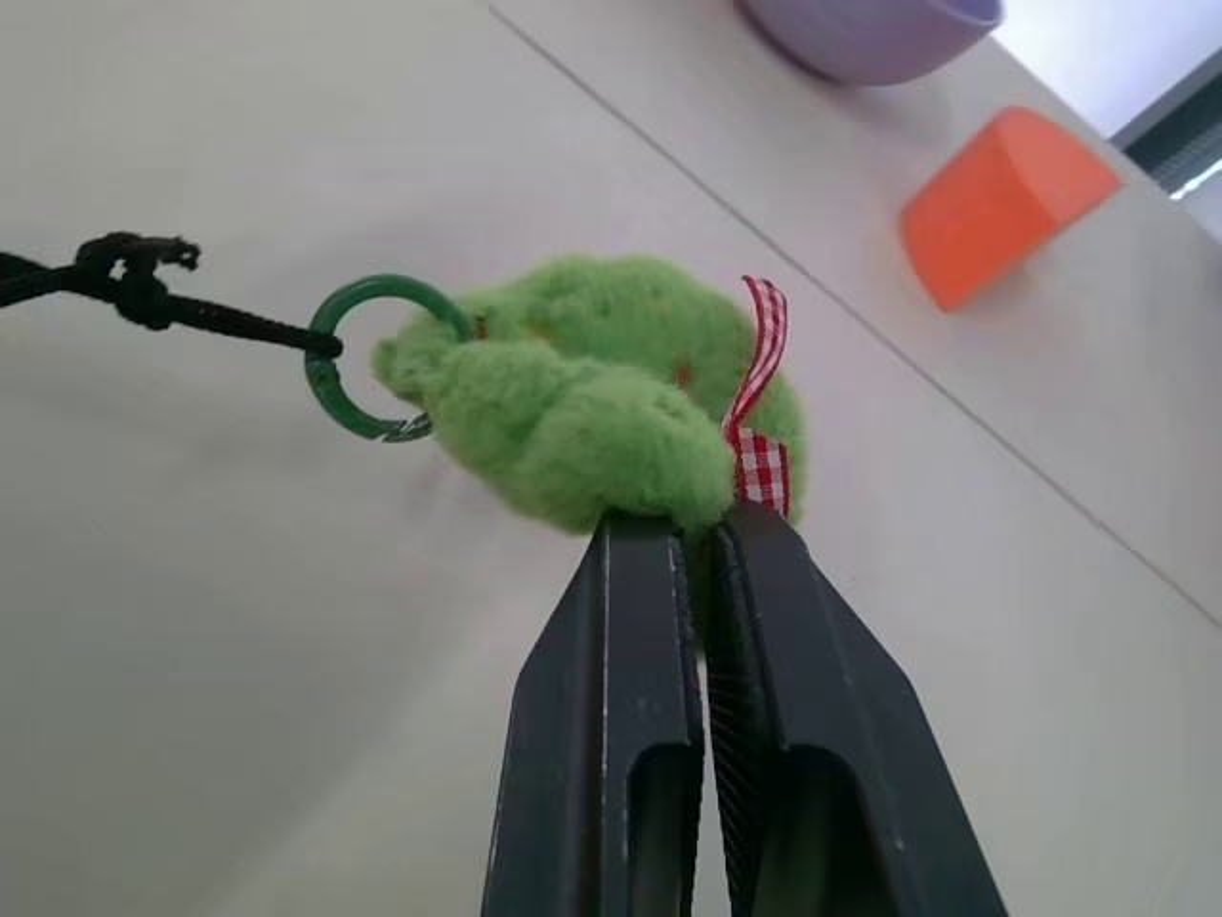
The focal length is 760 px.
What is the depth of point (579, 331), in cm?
11.1
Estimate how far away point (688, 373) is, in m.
0.110
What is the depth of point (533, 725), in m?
0.062
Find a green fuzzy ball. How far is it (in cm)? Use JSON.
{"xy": [587, 402], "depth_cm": 8.9}
